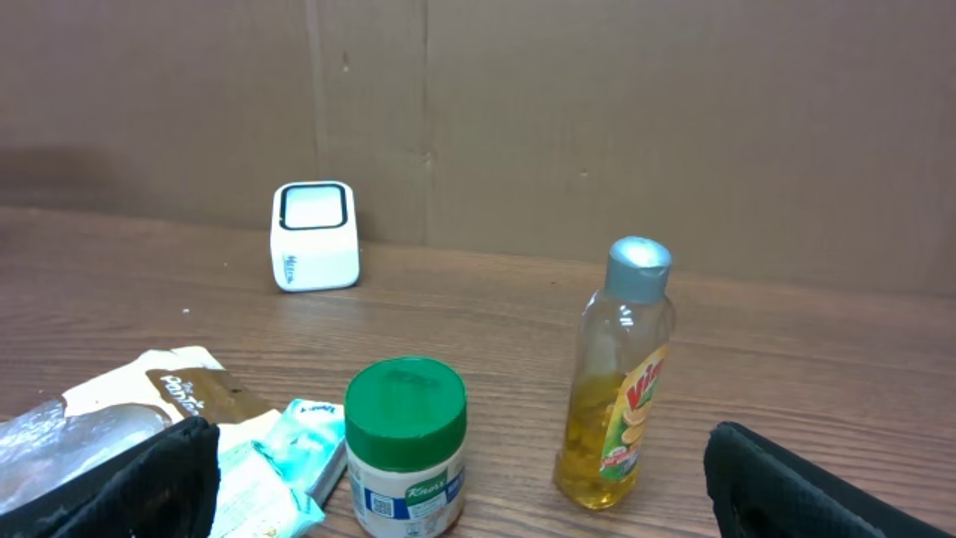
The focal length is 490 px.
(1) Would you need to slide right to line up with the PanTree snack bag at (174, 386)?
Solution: No.
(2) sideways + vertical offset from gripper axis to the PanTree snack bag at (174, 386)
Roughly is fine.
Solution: 8in left and 6in down.
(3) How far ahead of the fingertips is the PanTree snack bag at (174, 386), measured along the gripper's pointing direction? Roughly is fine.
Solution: Roughly 8in.
